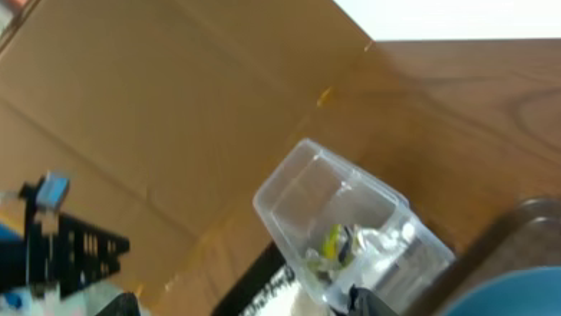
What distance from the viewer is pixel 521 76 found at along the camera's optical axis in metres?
0.597

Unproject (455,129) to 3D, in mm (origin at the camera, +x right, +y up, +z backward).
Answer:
(225, 36, -627)

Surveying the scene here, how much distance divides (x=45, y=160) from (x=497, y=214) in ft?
2.762

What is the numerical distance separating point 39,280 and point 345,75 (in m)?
0.788

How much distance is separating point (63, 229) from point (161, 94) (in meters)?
0.568

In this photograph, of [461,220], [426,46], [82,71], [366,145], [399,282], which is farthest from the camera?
[82,71]

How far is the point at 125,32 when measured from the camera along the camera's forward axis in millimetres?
923

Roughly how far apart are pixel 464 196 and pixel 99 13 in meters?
0.750

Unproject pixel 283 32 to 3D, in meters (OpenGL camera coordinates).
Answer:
(0.004, 0.271, -1.011)

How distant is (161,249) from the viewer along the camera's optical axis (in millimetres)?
1054

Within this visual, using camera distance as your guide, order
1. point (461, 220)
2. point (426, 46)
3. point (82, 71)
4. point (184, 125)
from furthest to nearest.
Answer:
point (184, 125)
point (82, 71)
point (426, 46)
point (461, 220)

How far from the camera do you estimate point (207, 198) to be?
1.052 m

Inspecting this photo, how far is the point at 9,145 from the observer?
35.86 inches

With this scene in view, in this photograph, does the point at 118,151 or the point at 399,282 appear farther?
the point at 118,151

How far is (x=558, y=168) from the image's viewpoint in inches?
18.36

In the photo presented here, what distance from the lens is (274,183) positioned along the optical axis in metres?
0.728

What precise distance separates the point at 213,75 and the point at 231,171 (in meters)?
0.219

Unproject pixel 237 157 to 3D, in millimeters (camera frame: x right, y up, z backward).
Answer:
(-99, 2, -1048)

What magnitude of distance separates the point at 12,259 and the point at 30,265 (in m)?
0.029

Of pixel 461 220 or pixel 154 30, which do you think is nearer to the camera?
pixel 461 220

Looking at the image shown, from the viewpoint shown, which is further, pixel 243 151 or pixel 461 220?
pixel 243 151

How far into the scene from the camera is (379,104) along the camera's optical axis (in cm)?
83.9

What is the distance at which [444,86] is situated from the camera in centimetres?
71.7
